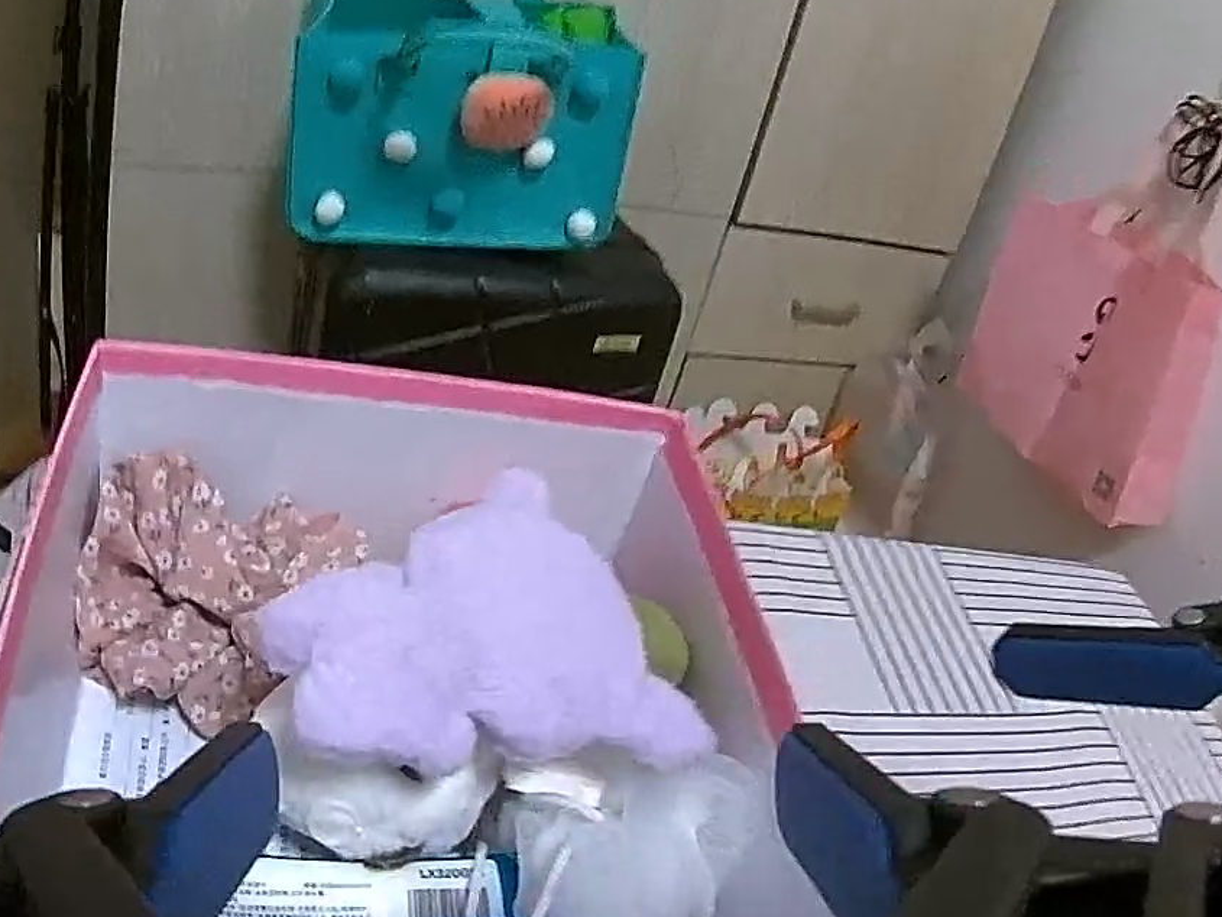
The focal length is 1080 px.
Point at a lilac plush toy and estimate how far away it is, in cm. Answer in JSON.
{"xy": [506, 632], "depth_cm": 27.8}
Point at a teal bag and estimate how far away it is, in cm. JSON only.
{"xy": [450, 116], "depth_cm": 86.1}
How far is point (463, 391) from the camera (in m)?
0.360
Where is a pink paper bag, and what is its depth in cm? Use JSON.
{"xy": [1094, 344], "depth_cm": 98.6}
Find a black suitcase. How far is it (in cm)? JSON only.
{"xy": [556, 318], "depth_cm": 97.4}
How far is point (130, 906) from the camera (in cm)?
8.1
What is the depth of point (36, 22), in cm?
108.0
